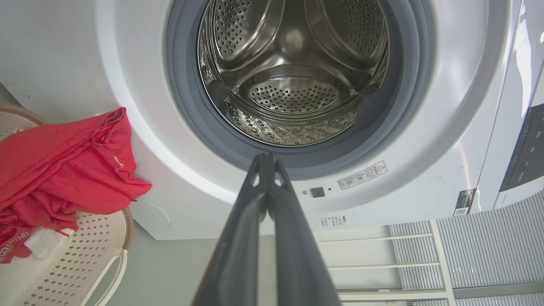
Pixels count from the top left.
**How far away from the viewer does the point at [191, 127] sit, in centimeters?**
approximately 34 cm

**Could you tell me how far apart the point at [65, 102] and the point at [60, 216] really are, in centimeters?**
approximately 19 cm

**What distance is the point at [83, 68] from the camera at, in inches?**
approximately 11 in

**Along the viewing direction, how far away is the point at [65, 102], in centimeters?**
approximately 32 cm

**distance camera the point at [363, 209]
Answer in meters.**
approximately 0.37 m

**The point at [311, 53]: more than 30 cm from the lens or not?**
yes

